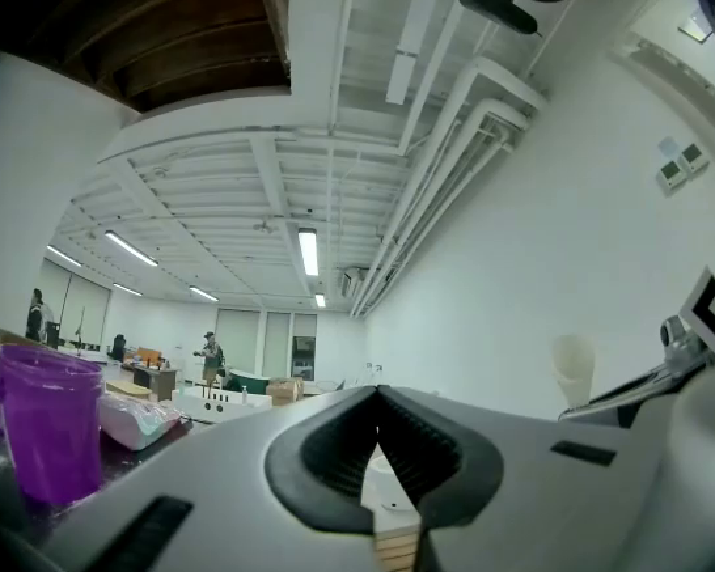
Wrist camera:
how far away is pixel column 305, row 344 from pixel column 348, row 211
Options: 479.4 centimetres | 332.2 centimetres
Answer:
332.2 centimetres
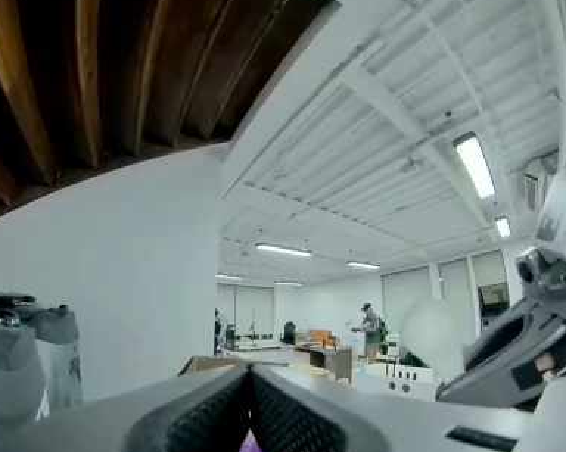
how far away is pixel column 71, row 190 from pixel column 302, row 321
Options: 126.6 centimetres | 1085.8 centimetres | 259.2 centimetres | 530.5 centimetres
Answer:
530.5 centimetres
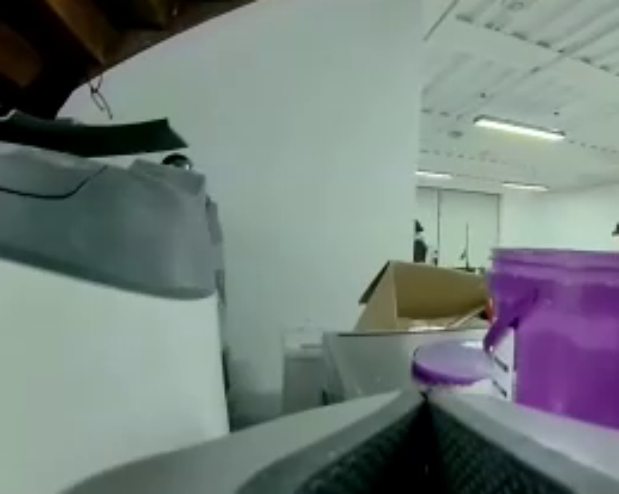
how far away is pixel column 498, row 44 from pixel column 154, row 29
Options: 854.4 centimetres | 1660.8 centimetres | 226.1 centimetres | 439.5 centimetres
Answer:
226.1 centimetres
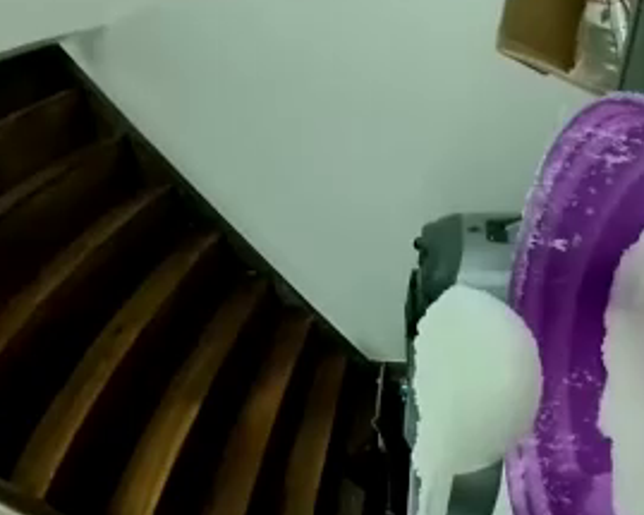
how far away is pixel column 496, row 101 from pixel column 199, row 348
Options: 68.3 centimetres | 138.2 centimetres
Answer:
138.2 centimetres
